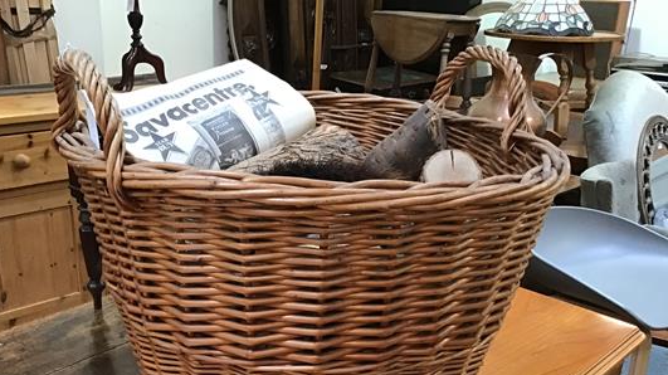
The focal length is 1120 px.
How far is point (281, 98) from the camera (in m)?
1.468
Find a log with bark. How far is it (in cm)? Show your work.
Pixel: (312, 156)
Edges: (229, 169), (365, 151)
Span in pixels = √((365 − 229)² + (169 − 151)²) = 137 px
Real span ≈ 16.5 cm
Distance from the camera = focal length × real span / span in pixels = 1120 × 16.5 / 137 = 134.9 cm
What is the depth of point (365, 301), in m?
1.087
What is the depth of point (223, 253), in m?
1.070
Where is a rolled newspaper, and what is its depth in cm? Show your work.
Pixel: (213, 117)
Edges: (89, 130), (311, 107)
Span in pixels = √((311 − 89)² + (130 − 107)²) = 223 px
Real span ≈ 27.1 cm
Distance from the camera = focal length × real span / span in pixels = 1120 × 27.1 / 223 = 136.1 cm
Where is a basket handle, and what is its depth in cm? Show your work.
Pixel: (103, 111)
Edges: (66, 52), (130, 204)
Span in pixels = √((130 − 66)² + (204 − 52)²) = 165 px
Real span ≈ 16.1 cm
Distance from the camera = focal length × real span / span in pixels = 1120 × 16.1 / 165 = 109.3 cm
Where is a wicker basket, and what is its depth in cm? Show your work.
Pixel: (311, 305)
Edges: (133, 346), (530, 248)
Span in pixels = √((530 − 133)² + (346 − 248)²) = 409 px
Real span ≈ 41.0 cm
Distance from the camera = focal length × real span / span in pixels = 1120 × 41.0 / 409 = 112.3 cm
